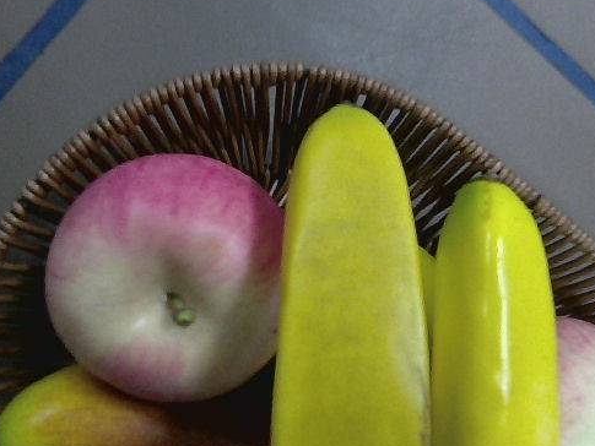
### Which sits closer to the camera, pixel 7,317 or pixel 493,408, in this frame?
pixel 493,408

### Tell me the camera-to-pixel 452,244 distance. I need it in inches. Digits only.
5.9

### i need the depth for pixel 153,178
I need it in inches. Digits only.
6.8

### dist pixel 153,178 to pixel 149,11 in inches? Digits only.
5.1

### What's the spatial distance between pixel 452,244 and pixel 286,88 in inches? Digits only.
4.2

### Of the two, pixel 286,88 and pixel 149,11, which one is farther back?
pixel 149,11

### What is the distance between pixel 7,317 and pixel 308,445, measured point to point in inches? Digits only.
6.1

